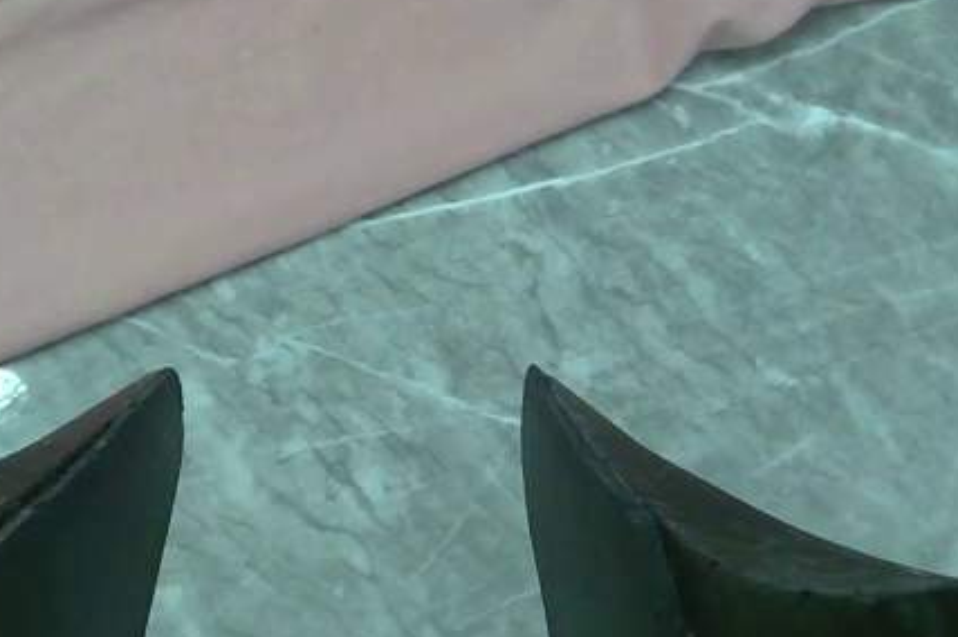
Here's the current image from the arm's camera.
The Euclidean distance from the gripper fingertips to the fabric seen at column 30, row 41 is 234 millimetres.
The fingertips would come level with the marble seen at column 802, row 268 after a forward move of 141 millimetres.
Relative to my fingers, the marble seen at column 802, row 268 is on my right.
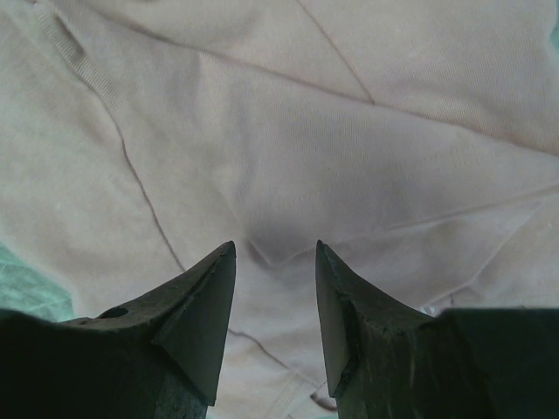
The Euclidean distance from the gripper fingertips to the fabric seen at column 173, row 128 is 66 millimetres.
